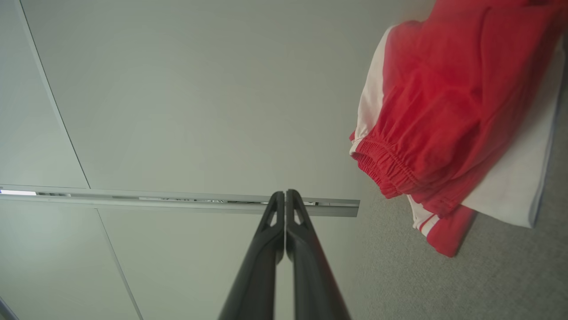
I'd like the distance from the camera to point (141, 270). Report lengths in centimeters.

approx. 94.2cm

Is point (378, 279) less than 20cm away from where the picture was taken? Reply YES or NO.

NO

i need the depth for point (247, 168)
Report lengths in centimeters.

approx. 74.1cm

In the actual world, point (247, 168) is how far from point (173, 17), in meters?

approx. 0.467m

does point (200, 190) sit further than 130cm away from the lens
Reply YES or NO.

NO

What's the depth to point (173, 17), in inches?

approx. 22.4in

